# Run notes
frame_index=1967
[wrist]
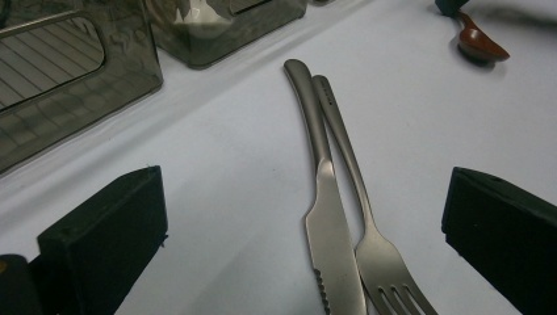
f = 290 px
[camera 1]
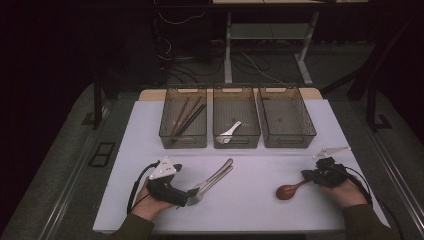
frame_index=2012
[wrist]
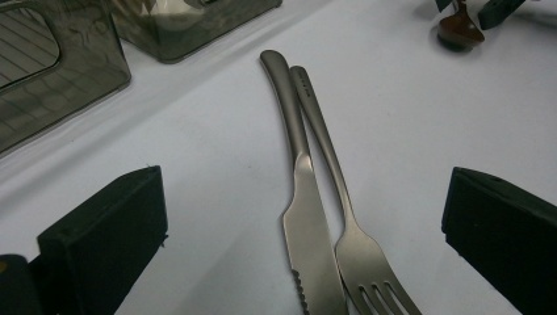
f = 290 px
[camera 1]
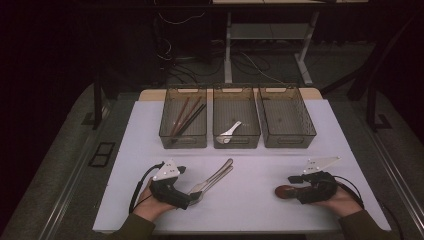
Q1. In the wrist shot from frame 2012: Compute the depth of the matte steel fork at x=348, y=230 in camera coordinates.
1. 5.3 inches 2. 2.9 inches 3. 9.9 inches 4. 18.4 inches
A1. 1

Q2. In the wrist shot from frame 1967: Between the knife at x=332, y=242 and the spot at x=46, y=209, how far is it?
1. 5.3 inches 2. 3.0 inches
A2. 1

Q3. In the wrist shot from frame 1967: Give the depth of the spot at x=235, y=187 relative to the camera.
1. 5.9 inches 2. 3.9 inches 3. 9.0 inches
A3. 1

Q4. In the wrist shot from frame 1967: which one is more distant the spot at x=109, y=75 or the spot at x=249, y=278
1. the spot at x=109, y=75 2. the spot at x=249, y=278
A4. 1

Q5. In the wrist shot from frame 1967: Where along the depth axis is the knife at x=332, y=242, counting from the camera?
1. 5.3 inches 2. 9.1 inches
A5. 1

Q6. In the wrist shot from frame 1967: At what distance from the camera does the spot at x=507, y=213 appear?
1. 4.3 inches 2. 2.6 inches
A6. 2

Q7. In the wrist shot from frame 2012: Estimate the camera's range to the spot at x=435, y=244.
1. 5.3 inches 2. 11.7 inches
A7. 1

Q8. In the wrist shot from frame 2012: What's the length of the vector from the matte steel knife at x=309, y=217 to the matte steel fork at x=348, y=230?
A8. 0.8 inches

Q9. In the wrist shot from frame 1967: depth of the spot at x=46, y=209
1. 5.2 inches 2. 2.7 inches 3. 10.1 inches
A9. 1

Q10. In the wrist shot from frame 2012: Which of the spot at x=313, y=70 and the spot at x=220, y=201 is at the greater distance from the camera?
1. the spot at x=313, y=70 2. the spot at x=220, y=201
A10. 1

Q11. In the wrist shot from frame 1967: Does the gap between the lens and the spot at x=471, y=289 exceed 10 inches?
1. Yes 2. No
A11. 2

